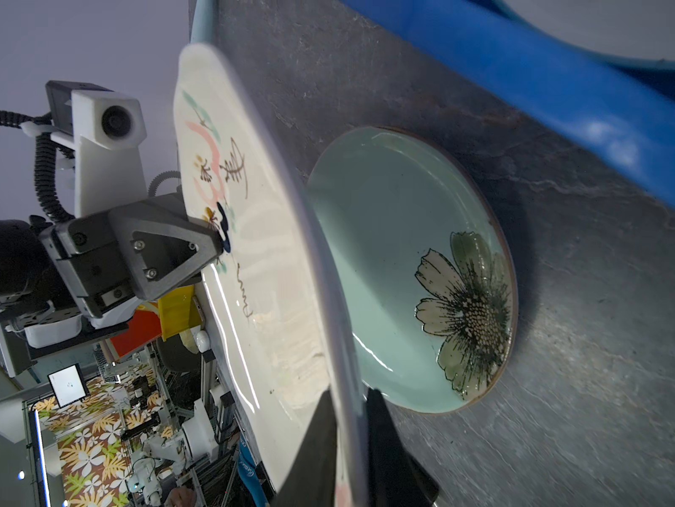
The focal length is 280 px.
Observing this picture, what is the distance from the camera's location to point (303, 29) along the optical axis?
246 millimetres

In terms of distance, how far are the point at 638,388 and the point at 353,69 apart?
244mm

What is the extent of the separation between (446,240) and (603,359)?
9.3cm

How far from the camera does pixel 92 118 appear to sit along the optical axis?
0.185m

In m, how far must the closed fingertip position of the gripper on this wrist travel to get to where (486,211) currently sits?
0.107

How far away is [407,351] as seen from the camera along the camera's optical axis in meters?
0.219

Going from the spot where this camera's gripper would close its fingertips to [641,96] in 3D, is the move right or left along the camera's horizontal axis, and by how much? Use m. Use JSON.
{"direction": "right", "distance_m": 0.048}

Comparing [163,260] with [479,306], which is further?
[163,260]

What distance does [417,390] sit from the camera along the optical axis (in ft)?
0.688

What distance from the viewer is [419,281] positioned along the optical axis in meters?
0.198

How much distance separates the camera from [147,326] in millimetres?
845

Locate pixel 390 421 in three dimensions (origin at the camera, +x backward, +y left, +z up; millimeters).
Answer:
(-71, -13, -38)

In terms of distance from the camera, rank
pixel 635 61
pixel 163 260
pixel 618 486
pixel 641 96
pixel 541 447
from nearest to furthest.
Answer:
pixel 641 96, pixel 635 61, pixel 618 486, pixel 541 447, pixel 163 260

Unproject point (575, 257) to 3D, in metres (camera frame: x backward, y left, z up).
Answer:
(-0.134, -0.117, -0.002)

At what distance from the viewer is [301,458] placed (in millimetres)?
67

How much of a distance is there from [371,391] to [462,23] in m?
0.088

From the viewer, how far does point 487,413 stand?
192mm

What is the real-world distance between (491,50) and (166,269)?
0.239 m

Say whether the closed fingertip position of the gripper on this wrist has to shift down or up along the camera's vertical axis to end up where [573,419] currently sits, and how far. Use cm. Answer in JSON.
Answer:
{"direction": "down", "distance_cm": 3.7}

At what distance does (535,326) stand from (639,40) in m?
0.125

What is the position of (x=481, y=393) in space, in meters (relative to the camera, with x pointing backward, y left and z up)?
(-0.164, -0.084, -0.076)

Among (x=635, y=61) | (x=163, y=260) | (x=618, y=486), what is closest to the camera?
(x=635, y=61)

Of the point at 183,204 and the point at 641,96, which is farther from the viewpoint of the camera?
the point at 183,204

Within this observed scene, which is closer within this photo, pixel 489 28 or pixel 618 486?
pixel 489 28

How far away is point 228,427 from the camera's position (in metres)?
0.851

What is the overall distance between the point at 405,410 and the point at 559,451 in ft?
0.387

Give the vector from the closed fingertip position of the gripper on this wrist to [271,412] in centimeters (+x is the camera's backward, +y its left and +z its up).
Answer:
(-8.3, 4.3, -4.3)
